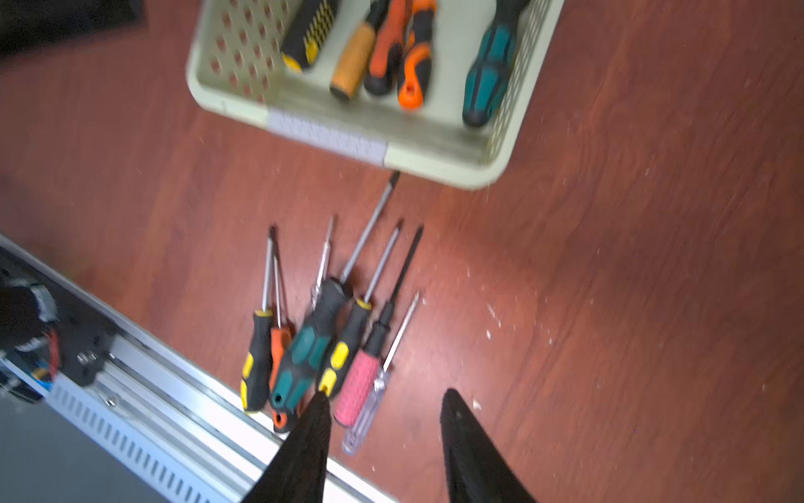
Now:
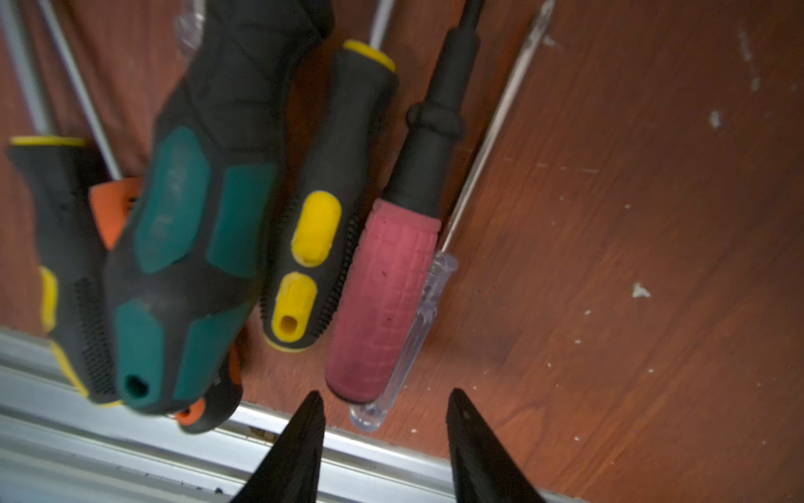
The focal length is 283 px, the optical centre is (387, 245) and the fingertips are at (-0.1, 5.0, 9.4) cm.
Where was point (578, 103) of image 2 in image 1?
[435, 322]
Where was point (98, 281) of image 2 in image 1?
[269, 362]
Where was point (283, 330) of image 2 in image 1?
[322, 390]
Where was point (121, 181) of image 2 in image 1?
[281, 328]
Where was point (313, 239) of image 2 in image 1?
[338, 359]
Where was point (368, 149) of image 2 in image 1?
[360, 331]
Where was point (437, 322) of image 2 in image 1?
[385, 404]
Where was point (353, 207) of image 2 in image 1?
[352, 350]
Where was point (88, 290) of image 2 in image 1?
[262, 365]
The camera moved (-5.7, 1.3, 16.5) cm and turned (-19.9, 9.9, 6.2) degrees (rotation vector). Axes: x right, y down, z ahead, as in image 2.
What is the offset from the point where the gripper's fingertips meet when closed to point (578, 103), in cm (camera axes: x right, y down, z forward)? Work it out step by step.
Same point in image 1: (435, 322)
Lens distortion: small
With the camera's turn undone = (435, 322) rotated by (19.9, -9.9, -6.2) degrees = (387, 219)
Disparity in x = 387 - 578 = -191 px
Pixels from centre = 387 - 387 = 0 px
Depth = (focal length * move right - pixels from centre * move ahead) / disparity = (283 * (-5.7) - 0 * 16.5) / (-191) = (-1613.1 - 0) / (-191) = -1613.1 / (-191) = 8.4 cm
Right of the camera ~ 5.7 cm
Down from the camera ~ -4.0 cm
From the fingertips = (right, down, depth) - fingertips = (5.7, -4.0, 8.4) - (-0.1, 5.0, 9.4) = (5.8, -9.0, -1.0) cm
Between the fingers? no
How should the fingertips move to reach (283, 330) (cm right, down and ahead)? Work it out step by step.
Same point in image 1: (322, 390)
Lens distortion: small, but non-square pixels can throw off triangulation
Depth ~ 8.6 cm
Right of the camera ~ -3.1 cm
Down from the camera ~ 2.4 cm
From the fingertips = (right, down, depth) - fingertips = (-3.1, 2.4, 8.6) - (-0.1, 5.0, 9.4) = (-3.0, -2.6, -0.8) cm
Between the fingers? no
